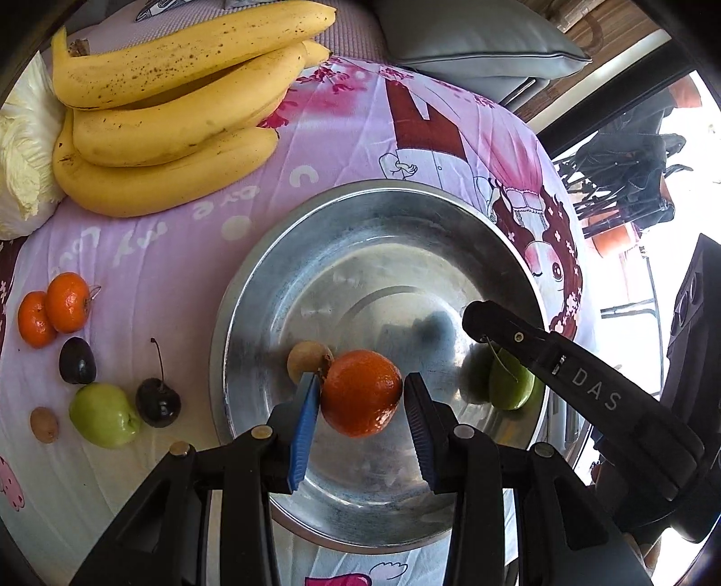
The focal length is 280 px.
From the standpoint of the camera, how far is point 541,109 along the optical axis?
0.372 metres

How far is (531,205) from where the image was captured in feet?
0.812

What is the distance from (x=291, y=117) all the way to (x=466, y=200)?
166 millimetres

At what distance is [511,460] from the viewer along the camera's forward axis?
0.066 meters

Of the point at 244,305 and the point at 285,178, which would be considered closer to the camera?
the point at 244,305

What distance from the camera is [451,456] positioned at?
70 mm

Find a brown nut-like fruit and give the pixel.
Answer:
(43,424)

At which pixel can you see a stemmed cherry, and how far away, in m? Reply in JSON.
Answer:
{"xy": [158, 402], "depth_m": 0.111}

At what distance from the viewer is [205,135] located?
11.3 cm

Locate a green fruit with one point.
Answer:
(104,415)

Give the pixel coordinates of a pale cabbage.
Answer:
(23, 149)

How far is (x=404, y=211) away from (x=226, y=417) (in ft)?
0.514

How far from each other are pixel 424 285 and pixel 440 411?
114 millimetres

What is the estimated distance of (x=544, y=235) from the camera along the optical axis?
24.3cm

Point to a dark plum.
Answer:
(76, 363)

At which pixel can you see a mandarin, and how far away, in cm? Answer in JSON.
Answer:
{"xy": [361, 393], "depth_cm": 10.7}

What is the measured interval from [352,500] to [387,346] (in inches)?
4.13

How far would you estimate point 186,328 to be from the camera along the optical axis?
136 millimetres

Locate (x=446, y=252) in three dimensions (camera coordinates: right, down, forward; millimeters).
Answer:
(64, -43, 194)

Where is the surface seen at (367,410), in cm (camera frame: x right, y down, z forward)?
(0.3, 4.1, 10.6)

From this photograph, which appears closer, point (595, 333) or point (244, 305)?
point (244, 305)

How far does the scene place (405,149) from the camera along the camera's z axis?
8.17 inches

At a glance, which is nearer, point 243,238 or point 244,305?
point 244,305
